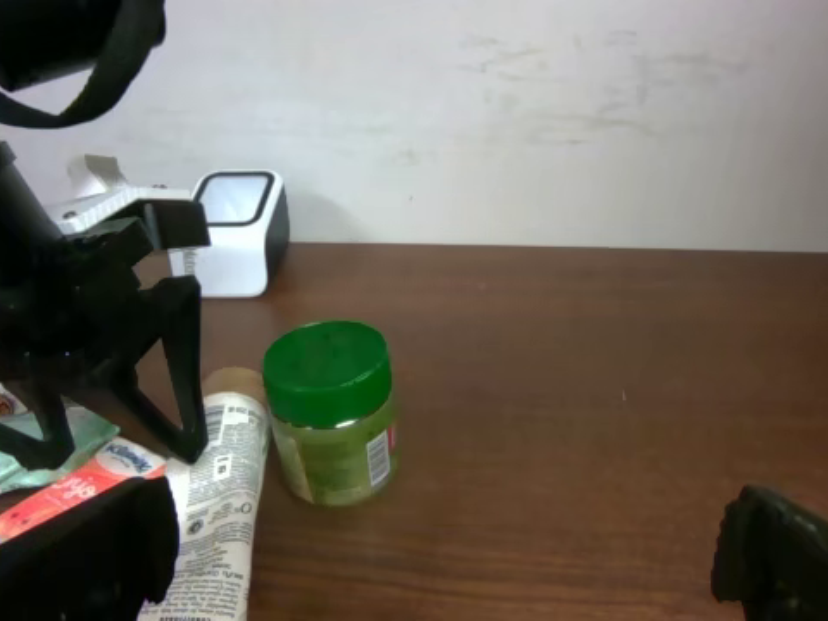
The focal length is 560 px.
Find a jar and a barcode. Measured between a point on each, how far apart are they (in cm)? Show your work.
Jar: at (326, 363), depth ≈ 28.5 cm
Barcode: at (380, 445), depth ≈ 30.0 cm
Offset in the image plane ≈ 5.3 cm
Depth offset = 30.0 − 28.5 = 1.5 cm
Distance = √(offset in the image plane² + depth offset²) = √(5.3² + 1.5²) = 5.5 cm
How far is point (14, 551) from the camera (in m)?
0.07
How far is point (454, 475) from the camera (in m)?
0.33
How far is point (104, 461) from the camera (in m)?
0.30
